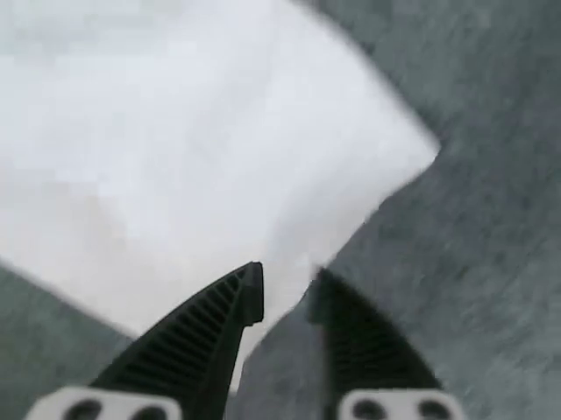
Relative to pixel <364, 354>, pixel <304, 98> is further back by 6 centimetres.
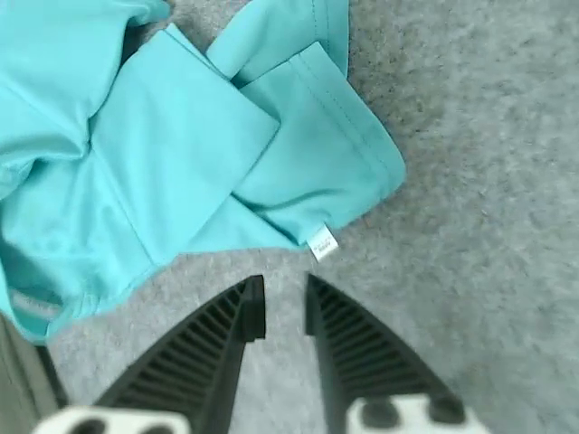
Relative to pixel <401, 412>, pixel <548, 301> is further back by 15 centimetres.
